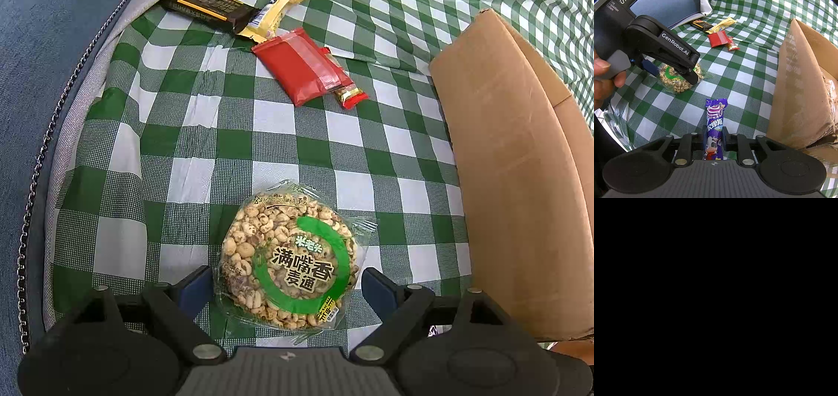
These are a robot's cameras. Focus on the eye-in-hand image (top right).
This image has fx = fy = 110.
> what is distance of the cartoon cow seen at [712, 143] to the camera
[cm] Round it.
The cartoon cow seen at [712, 143] sits about 12 centimetres away.
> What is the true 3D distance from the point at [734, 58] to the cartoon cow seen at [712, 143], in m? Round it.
Approximately 0.21 metres.
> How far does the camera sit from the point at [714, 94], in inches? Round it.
The camera is 8 inches from the point at [714, 94].
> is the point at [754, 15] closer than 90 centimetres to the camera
Yes
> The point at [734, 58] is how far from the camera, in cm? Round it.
Maybe 26 centimetres.
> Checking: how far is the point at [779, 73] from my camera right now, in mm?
The camera is 217 millimetres from the point at [779, 73].
